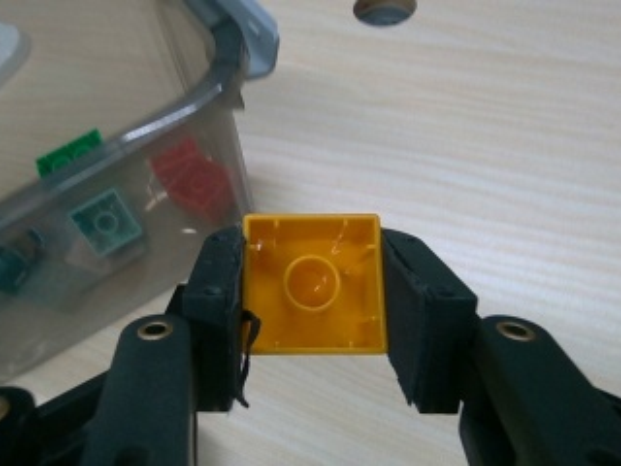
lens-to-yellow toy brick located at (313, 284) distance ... 10 centimeters
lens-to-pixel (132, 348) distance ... 6 centimeters
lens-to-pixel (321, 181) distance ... 27 centimeters
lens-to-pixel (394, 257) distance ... 9 centimeters
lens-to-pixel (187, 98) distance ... 14 centimeters
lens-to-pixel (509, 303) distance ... 23 centimeters
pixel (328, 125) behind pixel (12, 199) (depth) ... 17 centimeters
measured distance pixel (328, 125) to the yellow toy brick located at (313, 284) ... 22 centimeters
